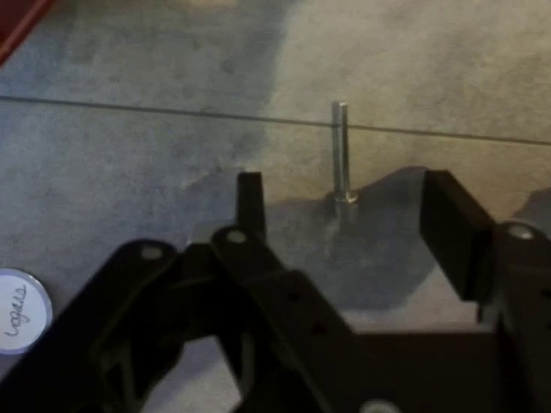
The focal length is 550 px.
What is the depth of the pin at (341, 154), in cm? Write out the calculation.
Actual size ≈ 3.5 cm
Edge pixels: (335, 101), (347, 206)
Size in the image = sqrt((347 - 335)^2 + (206 - 101)^2) = 106 px
Distance = focal length * actual size / size in the image = 550 * 3.5 / 106 = 18.2 cm
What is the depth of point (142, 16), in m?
0.161
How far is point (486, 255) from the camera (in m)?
0.128
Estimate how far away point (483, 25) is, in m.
0.158
